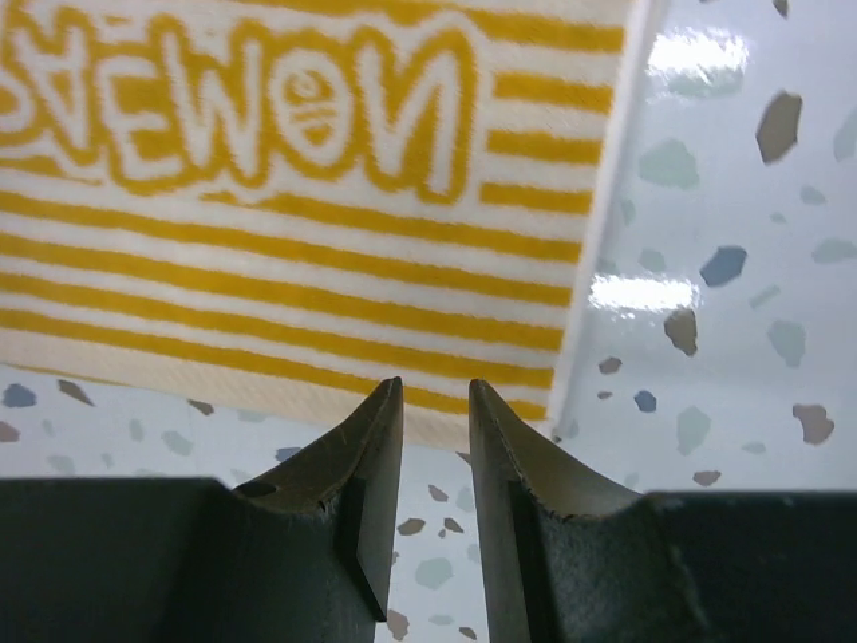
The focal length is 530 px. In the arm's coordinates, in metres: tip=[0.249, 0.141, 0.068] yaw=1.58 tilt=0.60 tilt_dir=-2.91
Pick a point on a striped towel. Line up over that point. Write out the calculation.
Striped towel: at (275, 206)
Spot straight below the gripper: (455, 339)
Error right in the image: about -0.063 m
Error up in the image: about 0.049 m
Image right, in the arm's axes = (cos(yaw), sin(yaw)) = (cos(1.58), sin(1.58)) = (-0.009, 1.000)
Image up, in the arm's axes = (-sin(yaw), cos(yaw)) = (-1.000, -0.009)
Move = error right * image right + error up * image up = -0.063 * (-0.009, 1.000) + 0.049 * (-1.000, -0.009) = (-0.048, -0.063) m
Goal = tip + move = (0.249, 0.141) + (-0.048, -0.063) = (0.201, 0.078) m
Distance to move = sqrt((-0.048)^2 + (-0.063)^2) = 0.079 m
Already lined up (within 0.02 m)? 0.079 >= 0.02, so no
